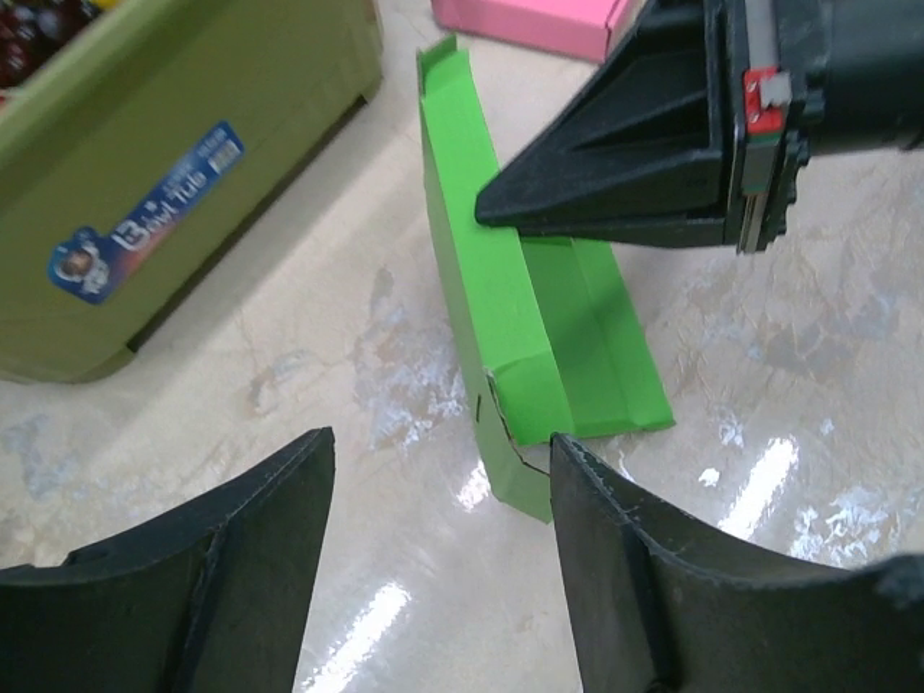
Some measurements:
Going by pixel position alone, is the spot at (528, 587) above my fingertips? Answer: No.
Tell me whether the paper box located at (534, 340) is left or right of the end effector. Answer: Hmm, right.
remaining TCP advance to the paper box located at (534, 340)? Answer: About 39 millimeters.
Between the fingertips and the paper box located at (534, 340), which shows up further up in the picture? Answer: The paper box located at (534, 340) is further up in the picture.
